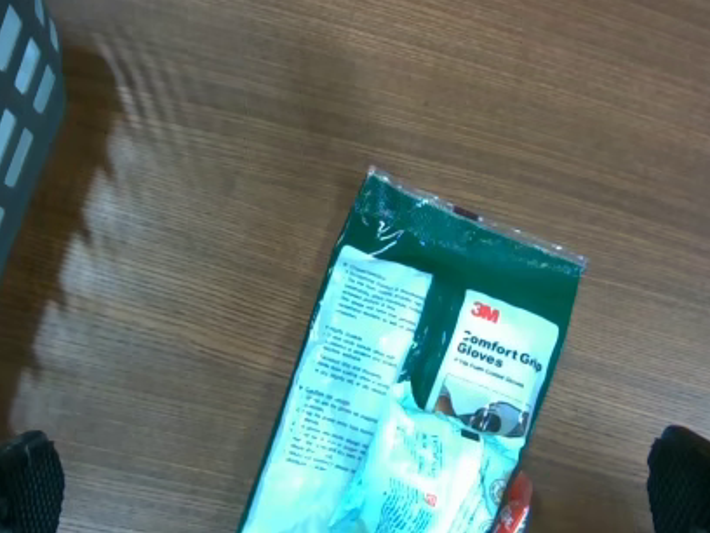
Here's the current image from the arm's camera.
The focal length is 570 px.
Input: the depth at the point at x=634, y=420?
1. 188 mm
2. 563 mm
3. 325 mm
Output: 3. 325 mm
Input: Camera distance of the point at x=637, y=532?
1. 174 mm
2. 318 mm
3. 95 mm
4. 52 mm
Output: 2. 318 mm
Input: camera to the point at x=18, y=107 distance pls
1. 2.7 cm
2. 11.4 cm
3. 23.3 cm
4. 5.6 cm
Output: 3. 23.3 cm
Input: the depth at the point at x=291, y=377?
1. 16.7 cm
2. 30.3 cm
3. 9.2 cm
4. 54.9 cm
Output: 2. 30.3 cm
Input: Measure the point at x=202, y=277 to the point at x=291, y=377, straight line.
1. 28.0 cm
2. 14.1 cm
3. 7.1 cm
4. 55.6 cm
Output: 3. 7.1 cm
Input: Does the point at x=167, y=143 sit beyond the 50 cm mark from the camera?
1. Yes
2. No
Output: 2. No
